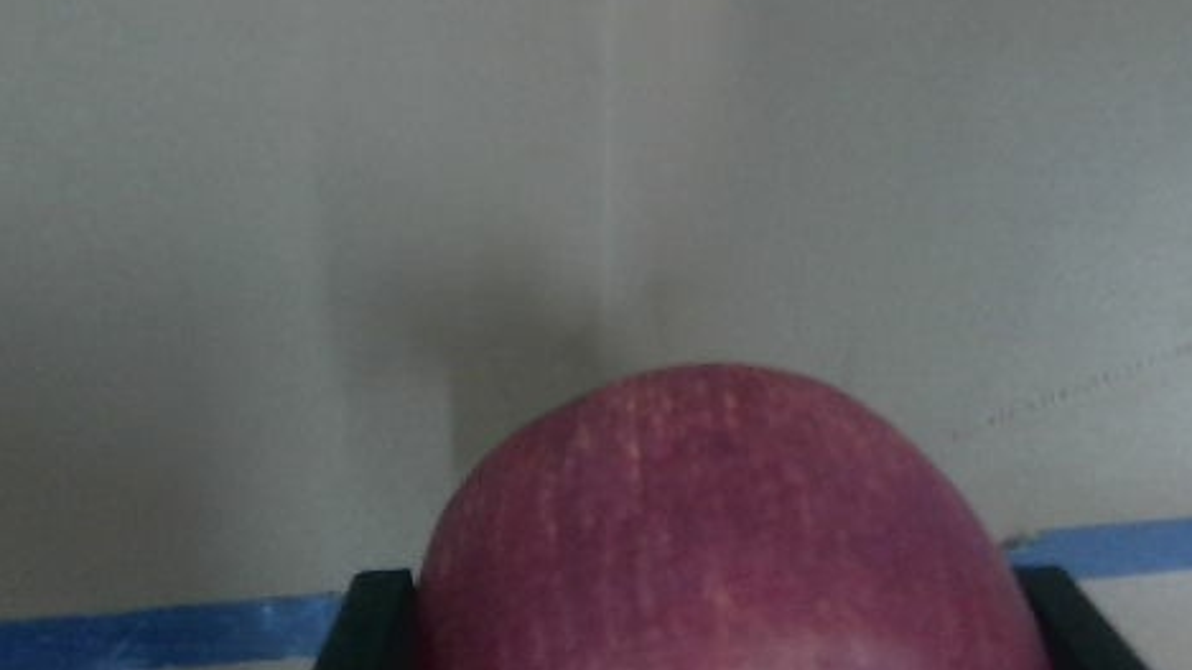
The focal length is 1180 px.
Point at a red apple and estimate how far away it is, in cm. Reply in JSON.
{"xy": [704, 584], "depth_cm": 11.8}
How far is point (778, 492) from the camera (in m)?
0.126
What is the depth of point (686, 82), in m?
0.178
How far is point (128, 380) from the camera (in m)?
0.169
